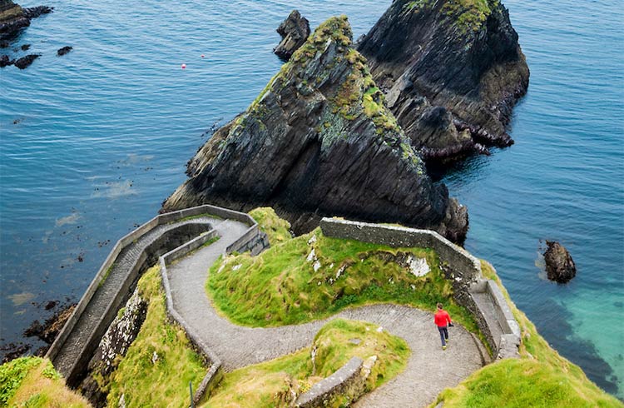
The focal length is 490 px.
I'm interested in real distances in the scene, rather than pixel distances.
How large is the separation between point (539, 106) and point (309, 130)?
4686 centimetres

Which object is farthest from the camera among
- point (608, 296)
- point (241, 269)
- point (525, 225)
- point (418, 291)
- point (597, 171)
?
point (597, 171)

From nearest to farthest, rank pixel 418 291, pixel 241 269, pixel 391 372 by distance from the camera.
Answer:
pixel 391 372 < pixel 418 291 < pixel 241 269

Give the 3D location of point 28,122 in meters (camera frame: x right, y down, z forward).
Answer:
(-44.88, -12.85, 78.06)

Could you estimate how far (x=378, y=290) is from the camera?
27578 millimetres

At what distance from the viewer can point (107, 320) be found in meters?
38.5

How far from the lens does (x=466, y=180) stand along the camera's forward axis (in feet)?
200

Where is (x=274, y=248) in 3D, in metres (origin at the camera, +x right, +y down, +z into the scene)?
(-2.51, 3.01, 33.38)

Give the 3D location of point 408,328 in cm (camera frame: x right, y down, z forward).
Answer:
(483, 620, 2458)

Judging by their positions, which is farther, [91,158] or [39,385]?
[91,158]

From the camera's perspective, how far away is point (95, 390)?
3244 cm

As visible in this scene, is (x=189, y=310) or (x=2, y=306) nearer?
(x=189, y=310)

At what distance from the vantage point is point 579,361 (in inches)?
1426

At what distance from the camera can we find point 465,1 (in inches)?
3002

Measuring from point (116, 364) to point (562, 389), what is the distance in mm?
27067

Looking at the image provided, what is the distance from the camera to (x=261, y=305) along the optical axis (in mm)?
29453

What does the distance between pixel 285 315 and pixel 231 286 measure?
5887 mm

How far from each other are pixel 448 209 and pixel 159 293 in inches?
1203

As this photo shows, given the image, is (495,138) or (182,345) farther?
(495,138)

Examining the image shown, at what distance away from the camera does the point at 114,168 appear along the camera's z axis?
6625 centimetres

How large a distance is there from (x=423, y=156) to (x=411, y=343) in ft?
143

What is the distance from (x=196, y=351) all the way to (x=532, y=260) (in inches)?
1322

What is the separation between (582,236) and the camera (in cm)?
4953
